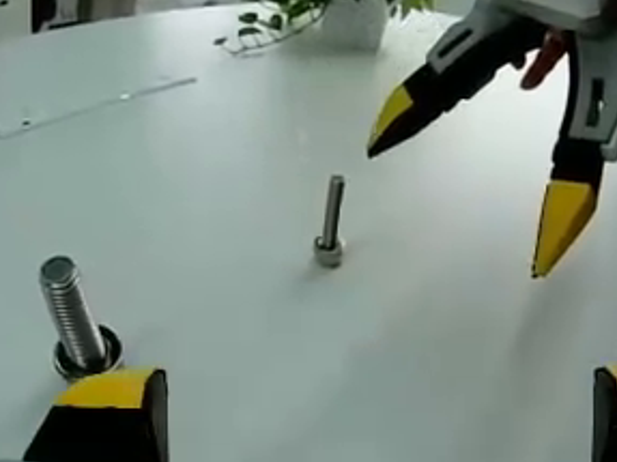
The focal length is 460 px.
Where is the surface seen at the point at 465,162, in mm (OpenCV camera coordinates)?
(169, -73, 468)

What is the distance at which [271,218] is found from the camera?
0.341 meters

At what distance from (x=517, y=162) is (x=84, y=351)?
47.3 centimetres

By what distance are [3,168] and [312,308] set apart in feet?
1.070

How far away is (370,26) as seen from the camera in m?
0.830

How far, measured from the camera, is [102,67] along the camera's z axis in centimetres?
65.4

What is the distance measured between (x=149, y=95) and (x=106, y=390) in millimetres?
528

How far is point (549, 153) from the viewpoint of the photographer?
1.710ft

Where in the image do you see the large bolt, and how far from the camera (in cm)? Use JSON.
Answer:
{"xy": [67, 308], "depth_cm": 17.4}

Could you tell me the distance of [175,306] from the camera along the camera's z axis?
25.6 centimetres

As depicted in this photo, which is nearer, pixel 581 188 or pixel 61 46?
pixel 581 188

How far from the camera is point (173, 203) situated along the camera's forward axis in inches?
13.67

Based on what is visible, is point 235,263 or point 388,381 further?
point 235,263

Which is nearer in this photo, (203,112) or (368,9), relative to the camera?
(203,112)

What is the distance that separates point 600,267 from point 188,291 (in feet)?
1.028

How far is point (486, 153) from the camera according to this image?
492mm

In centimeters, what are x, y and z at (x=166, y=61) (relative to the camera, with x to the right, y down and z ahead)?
(-24.6, -27.7, 70.3)

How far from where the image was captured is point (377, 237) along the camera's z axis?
0.334 m
